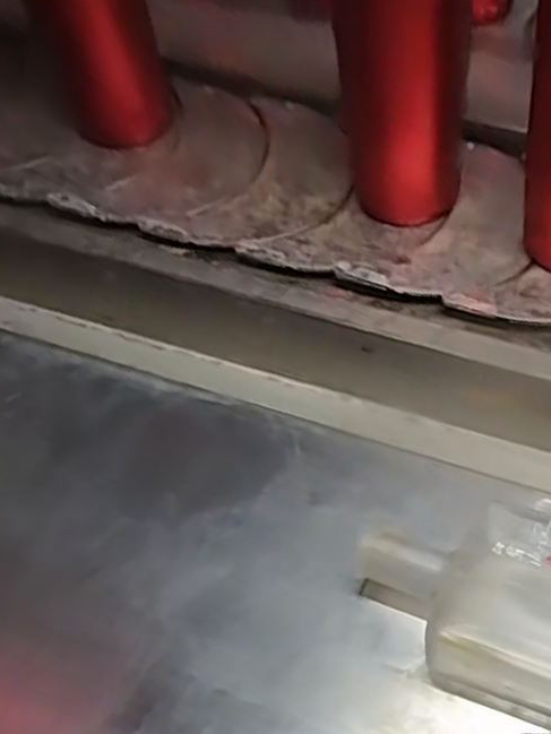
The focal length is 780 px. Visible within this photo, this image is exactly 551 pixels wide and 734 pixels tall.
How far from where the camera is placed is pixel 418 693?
0.381 meters

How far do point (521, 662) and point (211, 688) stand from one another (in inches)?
6.42

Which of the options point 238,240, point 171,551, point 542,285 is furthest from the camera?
point 238,240

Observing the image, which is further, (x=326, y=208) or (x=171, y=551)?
(x=326, y=208)

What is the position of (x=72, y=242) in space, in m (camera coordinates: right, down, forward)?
(-0.138, -0.080, 0.635)

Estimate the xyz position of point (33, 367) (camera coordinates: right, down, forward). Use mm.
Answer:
(-169, 7, 628)

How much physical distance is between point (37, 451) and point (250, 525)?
17.1 cm

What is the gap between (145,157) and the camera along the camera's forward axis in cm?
74.8

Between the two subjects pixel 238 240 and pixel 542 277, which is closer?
pixel 542 277

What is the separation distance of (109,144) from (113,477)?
13.38 inches

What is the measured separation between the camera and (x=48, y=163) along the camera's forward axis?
75.7 cm

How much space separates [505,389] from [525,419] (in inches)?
0.89

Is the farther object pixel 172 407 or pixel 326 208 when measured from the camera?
pixel 326 208

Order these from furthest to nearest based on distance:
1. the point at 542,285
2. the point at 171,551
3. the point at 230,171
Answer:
the point at 230,171 → the point at 542,285 → the point at 171,551

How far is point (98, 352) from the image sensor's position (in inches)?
26.14

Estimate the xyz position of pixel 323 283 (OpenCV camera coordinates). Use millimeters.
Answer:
(37, -55, 581)

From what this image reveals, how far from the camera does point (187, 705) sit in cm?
39.7

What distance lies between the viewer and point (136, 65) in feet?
2.363

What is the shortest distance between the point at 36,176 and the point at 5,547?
35.7cm

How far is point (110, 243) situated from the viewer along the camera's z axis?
647 mm

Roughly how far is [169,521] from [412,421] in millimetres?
176

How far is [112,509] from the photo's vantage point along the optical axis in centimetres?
50.4

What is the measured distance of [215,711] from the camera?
39.1 centimetres
